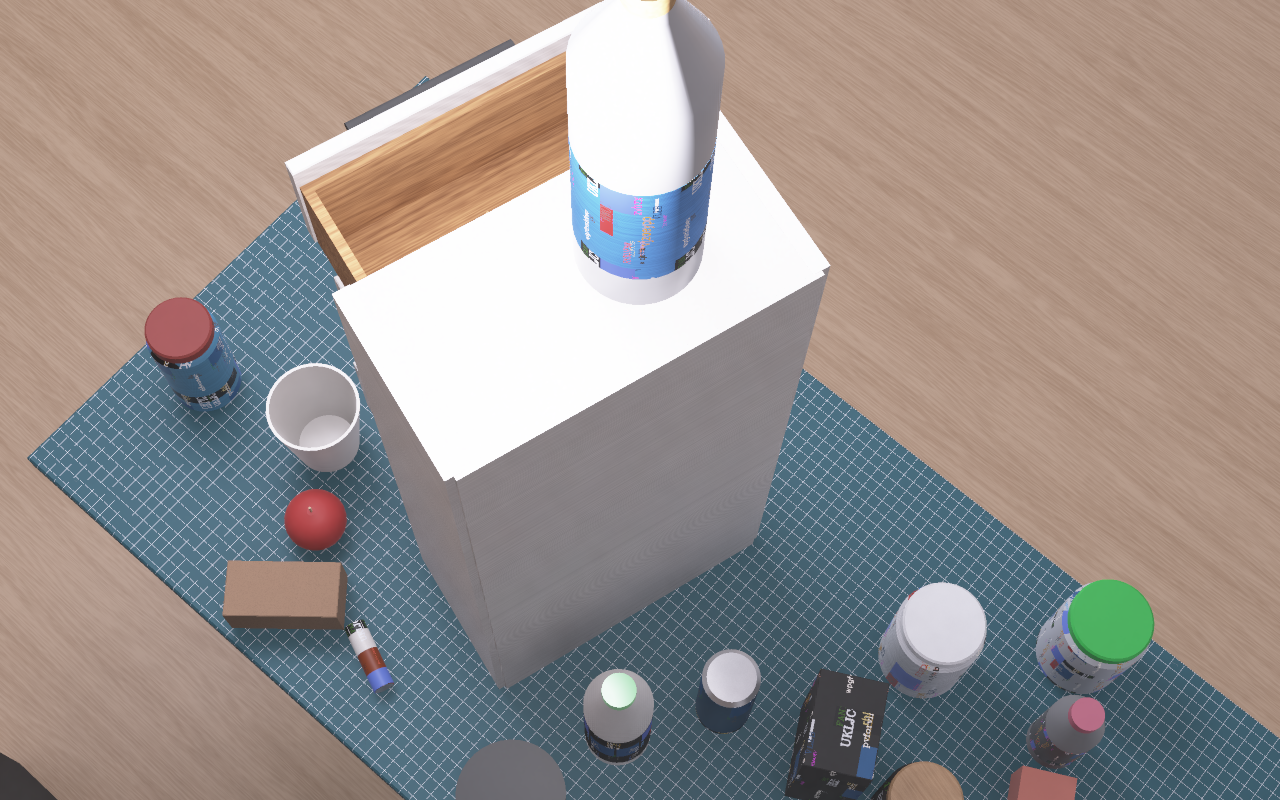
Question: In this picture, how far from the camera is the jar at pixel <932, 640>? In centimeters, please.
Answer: 161cm

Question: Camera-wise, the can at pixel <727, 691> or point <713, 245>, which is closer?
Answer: point <713, 245>

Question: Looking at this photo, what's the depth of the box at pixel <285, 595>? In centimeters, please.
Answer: 171cm

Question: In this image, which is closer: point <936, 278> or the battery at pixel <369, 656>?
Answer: the battery at pixel <369, 656>

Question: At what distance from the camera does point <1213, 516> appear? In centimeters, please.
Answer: 249cm

